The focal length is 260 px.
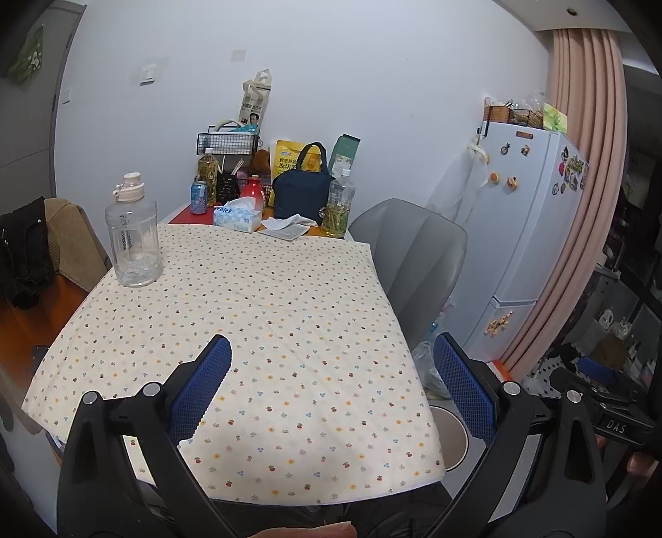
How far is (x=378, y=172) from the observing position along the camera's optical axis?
1211 mm

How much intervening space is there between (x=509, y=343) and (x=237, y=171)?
1.79 m

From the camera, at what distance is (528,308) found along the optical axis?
113.8 centimetres

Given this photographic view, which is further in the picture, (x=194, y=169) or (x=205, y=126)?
(x=194, y=169)

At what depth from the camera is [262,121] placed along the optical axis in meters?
1.01

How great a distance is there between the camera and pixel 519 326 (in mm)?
1206

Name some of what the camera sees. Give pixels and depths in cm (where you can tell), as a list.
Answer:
- navy bag [302,193]: 86.4 cm
- bin [452,438]
- crumpled white tissue [285,223]: 85.7 cm
- tissue box [237,217]: 73.0 cm
- clear water jug [133,240]
- dotted cloth [265,315]: 46.2 cm

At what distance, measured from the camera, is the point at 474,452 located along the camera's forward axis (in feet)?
2.82

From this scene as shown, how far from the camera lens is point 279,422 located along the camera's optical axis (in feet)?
0.92

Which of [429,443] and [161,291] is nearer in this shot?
[429,443]

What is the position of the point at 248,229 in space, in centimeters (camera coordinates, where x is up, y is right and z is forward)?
(11.0, -25.3, 74.6)

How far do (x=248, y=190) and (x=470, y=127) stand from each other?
1.22m

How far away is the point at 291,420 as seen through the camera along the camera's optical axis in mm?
289

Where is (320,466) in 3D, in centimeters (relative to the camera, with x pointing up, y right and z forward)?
(-24.3, -1.2, 23.7)

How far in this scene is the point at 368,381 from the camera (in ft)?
1.22

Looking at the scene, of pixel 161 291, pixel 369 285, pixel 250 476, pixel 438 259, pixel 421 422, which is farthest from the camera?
pixel 438 259

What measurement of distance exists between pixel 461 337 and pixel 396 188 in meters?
0.90

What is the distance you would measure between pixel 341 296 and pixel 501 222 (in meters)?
0.96
